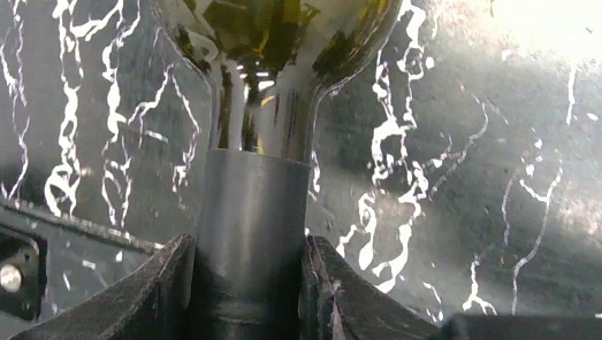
How far does the camera sit from the spot at (356, 316), in centimetres?
8.3 cm.
how much behind the spot at (297, 283) is the spot at (371, 97)
[centimetres]
13.7 cm.
Please tell me the depth of the spot at (334, 162) as seen from the camera. [centimetres]
28.1 cm.
Where along the depth axis is the spot at (456, 99), counting from the camera, in centimetres?
25.8 cm.
What's the depth of the spot at (241, 252) in this frame, in centimetres?
12.6 cm.
